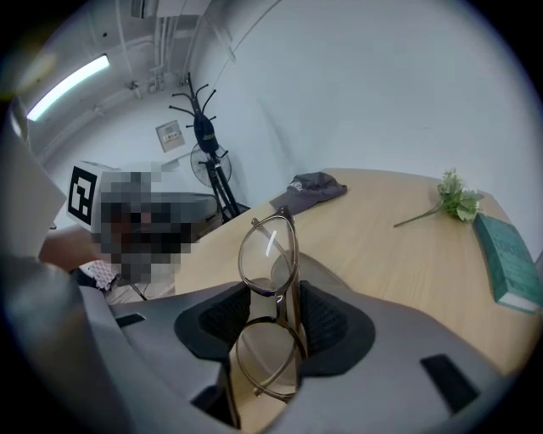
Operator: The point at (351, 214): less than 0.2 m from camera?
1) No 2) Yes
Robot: 1
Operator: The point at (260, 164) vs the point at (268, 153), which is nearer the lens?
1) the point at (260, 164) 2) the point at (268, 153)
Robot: 2
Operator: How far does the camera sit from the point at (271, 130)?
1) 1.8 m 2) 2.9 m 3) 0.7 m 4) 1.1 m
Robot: 4
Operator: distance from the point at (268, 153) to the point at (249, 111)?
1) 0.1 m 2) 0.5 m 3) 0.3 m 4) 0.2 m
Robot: 2
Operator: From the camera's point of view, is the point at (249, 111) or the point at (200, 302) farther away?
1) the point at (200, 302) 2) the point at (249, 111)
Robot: 2
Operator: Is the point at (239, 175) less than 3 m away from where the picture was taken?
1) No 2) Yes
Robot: 2
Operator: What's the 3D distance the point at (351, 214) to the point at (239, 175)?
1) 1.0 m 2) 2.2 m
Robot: 2
